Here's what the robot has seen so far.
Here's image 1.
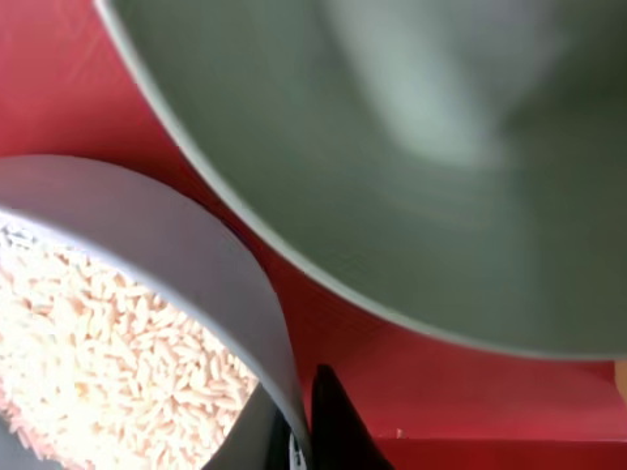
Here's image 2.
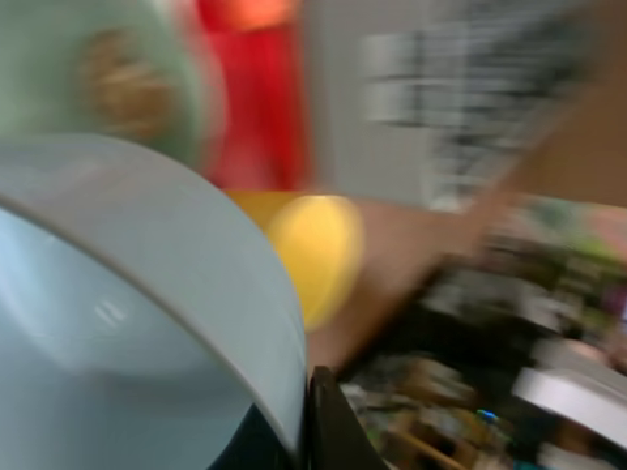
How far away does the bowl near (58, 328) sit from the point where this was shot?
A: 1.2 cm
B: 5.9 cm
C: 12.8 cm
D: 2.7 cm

C

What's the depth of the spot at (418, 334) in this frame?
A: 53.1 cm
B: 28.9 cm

A

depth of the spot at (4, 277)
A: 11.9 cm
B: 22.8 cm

A

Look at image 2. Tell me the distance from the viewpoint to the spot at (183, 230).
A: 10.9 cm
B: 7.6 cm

B

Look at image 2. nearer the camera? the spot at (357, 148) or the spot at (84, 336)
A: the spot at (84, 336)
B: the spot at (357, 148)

A

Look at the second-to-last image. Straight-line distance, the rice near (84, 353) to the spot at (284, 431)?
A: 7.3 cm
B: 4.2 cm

A

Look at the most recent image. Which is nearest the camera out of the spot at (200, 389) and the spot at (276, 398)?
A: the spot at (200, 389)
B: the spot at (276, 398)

B

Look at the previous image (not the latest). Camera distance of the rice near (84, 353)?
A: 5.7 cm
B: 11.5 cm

B

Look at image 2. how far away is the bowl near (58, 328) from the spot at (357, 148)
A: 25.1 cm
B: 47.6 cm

A

